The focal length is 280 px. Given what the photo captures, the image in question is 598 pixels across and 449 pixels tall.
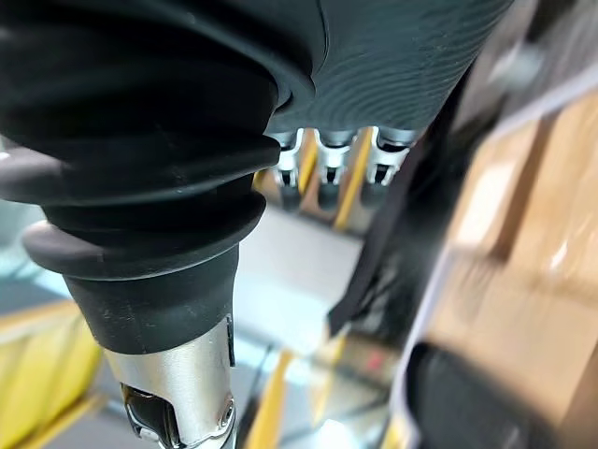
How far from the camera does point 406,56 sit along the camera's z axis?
0.209 feet

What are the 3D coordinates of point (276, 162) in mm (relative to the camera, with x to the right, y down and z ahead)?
(-4, -18, 67)

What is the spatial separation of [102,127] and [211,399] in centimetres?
7.9

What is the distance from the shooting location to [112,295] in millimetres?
61

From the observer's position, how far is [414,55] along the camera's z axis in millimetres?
64

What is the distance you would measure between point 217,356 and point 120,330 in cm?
2.8

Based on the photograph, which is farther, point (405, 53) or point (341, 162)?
point (341, 162)

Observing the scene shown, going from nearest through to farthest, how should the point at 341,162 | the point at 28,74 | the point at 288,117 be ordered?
1. the point at 28,74
2. the point at 288,117
3. the point at 341,162

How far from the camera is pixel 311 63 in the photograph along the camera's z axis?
0.198ft

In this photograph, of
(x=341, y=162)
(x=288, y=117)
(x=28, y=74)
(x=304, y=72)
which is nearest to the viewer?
(x=28, y=74)

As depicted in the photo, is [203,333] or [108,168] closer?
[108,168]

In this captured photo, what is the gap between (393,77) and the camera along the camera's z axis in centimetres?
7.0

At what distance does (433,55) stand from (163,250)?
0.072 meters

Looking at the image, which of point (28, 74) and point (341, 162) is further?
point (341, 162)

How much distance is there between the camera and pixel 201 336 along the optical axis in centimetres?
7.6

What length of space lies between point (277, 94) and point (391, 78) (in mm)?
30

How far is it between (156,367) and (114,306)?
21 mm

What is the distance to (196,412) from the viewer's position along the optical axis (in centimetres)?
8.4

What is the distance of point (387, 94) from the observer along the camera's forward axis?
0.254 ft

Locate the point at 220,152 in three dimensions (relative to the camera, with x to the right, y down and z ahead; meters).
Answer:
(-0.013, -0.016, 0.052)

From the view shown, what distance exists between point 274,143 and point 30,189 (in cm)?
4.5

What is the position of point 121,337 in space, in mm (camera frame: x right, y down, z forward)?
(-41, 23, 67)

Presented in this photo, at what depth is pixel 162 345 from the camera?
0.071 meters
